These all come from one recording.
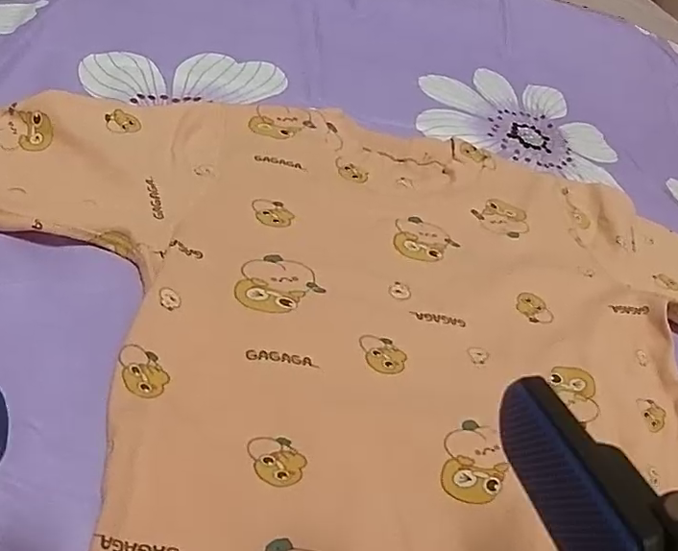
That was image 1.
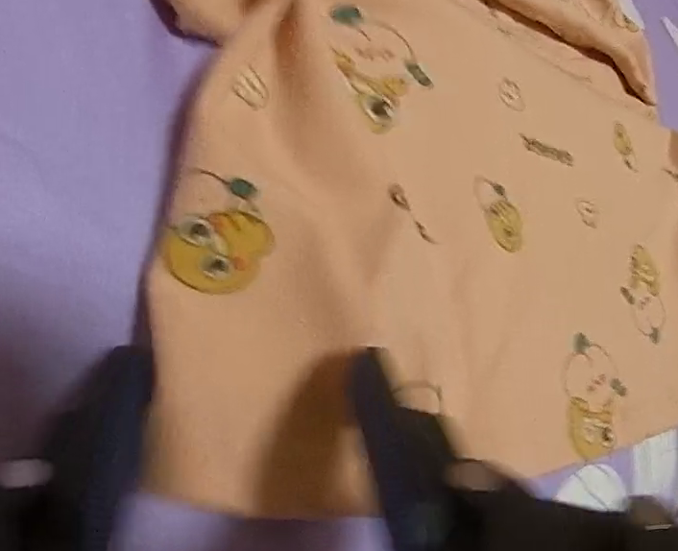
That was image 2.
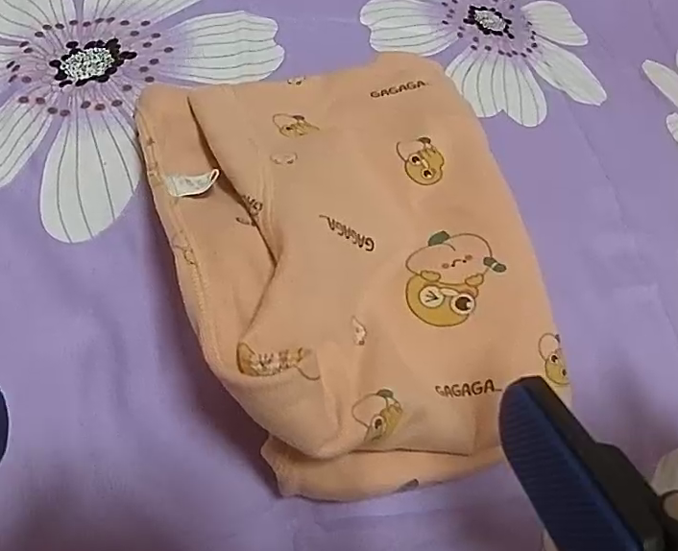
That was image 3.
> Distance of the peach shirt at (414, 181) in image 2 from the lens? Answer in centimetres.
about 17.1 centimetres
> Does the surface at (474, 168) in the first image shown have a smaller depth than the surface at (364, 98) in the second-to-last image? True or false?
false
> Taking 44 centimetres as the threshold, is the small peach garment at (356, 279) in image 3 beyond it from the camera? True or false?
false
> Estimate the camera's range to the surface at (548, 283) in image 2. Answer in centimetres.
about 20.5 centimetres
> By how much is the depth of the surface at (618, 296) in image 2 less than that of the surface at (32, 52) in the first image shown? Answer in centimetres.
16.5 centimetres
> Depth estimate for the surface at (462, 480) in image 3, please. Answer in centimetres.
about 24.9 centimetres
